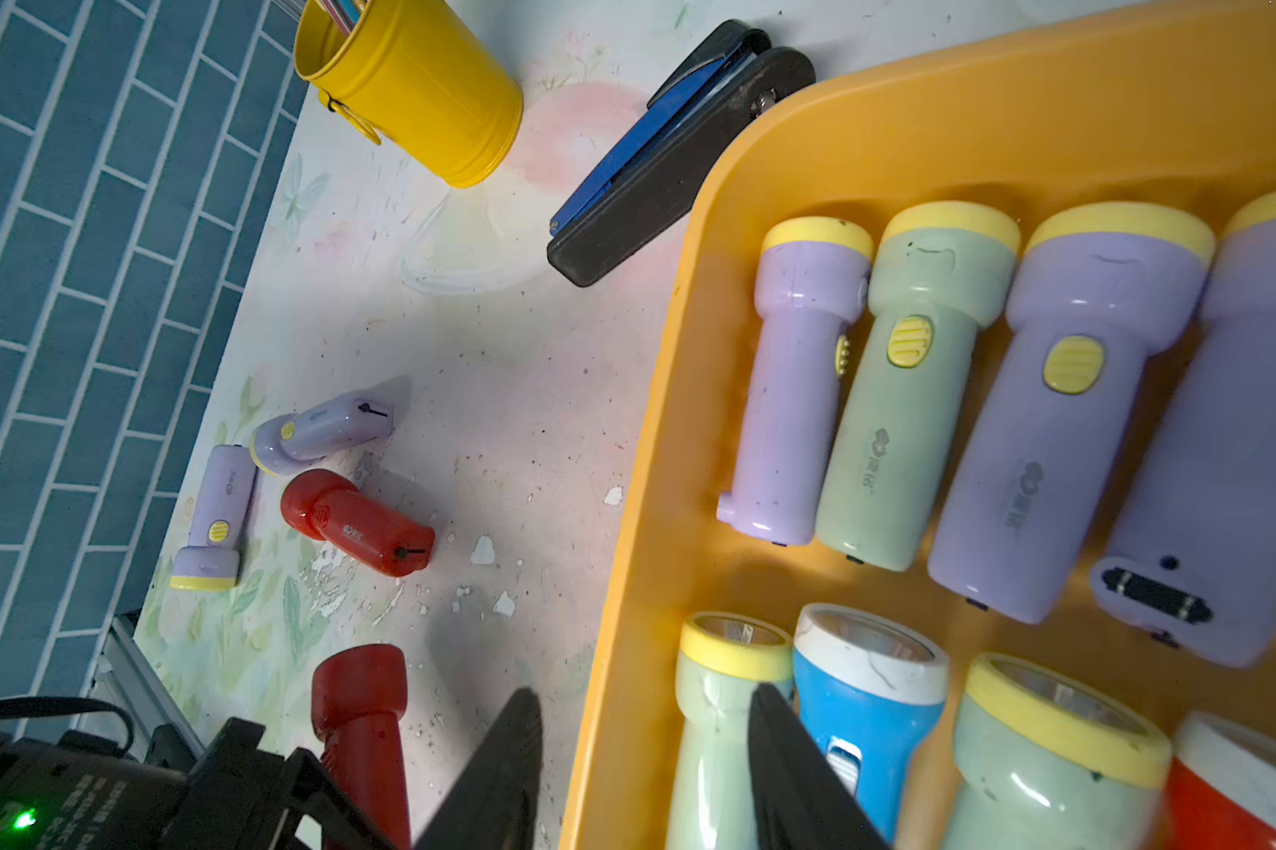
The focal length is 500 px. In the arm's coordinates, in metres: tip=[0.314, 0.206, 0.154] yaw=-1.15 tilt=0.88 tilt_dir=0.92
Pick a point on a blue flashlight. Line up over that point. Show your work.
Blue flashlight: pixel (873, 675)
Going straight down, the gripper lands at: (782, 644)
Error right in the picture ≈ 0.031 m
Error up in the picture ≈ -0.004 m
Picture right, in the arm's axes = (cos(yaw), sin(yaw)) = (cos(-1.15), sin(-1.15)) = (0.408, -0.913)
Picture up, in the arm's axes = (-sin(yaw), cos(yaw)) = (0.913, 0.408)
Move = error right · picture right + error up · picture up = 0.031 · (0.408, -0.913) + (-0.004) · (0.913, 0.408) = (0.009, -0.030) m
Target = tip + move = (0.314, 0.206) + (0.009, -0.030) = (0.323, 0.176) m
Length of the move = √(0.009² + (-0.030)²) = 0.031 m
Lined up to begin with (within 0.02 m)? 0.031 ≥ 0.02, so no
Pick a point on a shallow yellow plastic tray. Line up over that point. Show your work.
Shallow yellow plastic tray: pixel (1170, 102)
Going straight down, the gripper lands at: (782, 644)
Error right in the picture ≈ 0.129 m
Error up in the picture ≈ 0.148 m
Picture right, in the arm's axes = (cos(yaw), sin(yaw)) = (cos(-1.15), sin(-1.15)) = (0.408, -0.913)
Picture up, in the arm's axes = (-sin(yaw), cos(yaw)) = (0.913, 0.408)
Move = error right · picture right + error up · picture up = 0.129 · (0.408, -0.913) + 0.148 · (0.913, 0.408) = (0.188, -0.057) m
Target = tip + move = (0.314, 0.206) + (0.188, -0.057) = (0.502, 0.149) m
Length of the move = √(0.188² + (-0.057)²) = 0.196 m
Lined up to begin with (within 0.02 m)? 0.196 ≥ 0.02, so no
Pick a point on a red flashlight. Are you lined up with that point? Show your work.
Red flashlight: pixel (328, 510)
Going straight down, the gripper lands at: (782, 644)
Error right in the picture ≈ -0.303 m
Error up in the picture ≈ 0.061 m
Picture right, in the arm's axes = (cos(yaw), sin(yaw)) = (cos(-1.15), sin(-1.15)) = (0.408, -0.913)
Picture up, in the arm's axes = (-sin(yaw), cos(yaw)) = (0.913, 0.408)
Move = error right · picture right + error up · picture up = -0.303 · (0.408, -0.913) + 0.061 · (0.913, 0.408) = (-0.068, 0.302) m
Target = tip + move = (0.314, 0.206) + (-0.068, 0.302) = (0.246, 0.508) m
Length of the move = √((-0.068)² + 0.302²) = 0.310 m
Lined up (within 0.02 m)? 0.310 ≥ 0.02, so no
